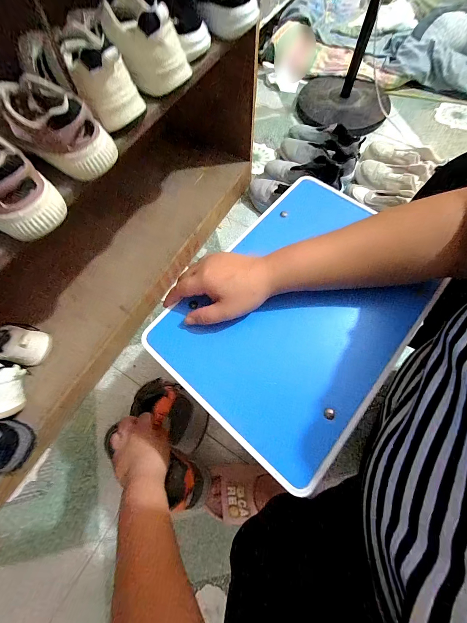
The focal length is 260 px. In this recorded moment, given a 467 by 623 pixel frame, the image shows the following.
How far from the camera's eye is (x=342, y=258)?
28.1 centimetres

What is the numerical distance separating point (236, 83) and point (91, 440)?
0.98 metres

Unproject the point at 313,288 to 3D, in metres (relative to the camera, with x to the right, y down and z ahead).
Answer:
(0.090, -0.027, 0.301)

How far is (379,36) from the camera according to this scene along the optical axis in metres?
1.02

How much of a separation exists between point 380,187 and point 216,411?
35.89 inches

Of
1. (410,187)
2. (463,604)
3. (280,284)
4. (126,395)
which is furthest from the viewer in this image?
(410,187)

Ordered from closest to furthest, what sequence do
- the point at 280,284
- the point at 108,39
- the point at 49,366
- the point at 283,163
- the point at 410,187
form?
the point at 280,284 < the point at 108,39 < the point at 49,366 < the point at 410,187 < the point at 283,163

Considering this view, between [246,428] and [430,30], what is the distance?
1.53 m

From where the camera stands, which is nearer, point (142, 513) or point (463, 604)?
point (463, 604)

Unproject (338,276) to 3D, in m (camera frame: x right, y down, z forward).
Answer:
(0.113, -0.039, 0.290)

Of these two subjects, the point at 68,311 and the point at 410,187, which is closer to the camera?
the point at 68,311

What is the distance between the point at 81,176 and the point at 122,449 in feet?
1.32

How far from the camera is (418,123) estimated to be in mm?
1003

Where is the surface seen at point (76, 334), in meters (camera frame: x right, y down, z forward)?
(-0.397, 0.057, 0.657)

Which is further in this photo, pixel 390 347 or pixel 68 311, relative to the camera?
pixel 68 311

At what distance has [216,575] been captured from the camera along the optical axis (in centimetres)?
58.3

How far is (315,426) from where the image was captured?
0.28m

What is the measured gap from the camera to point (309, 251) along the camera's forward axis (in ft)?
0.95

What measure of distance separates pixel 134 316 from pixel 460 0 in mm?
1807

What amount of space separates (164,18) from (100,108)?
0.15m

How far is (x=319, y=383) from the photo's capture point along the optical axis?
0.30m

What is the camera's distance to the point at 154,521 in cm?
30.2

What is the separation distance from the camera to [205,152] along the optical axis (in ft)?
2.77
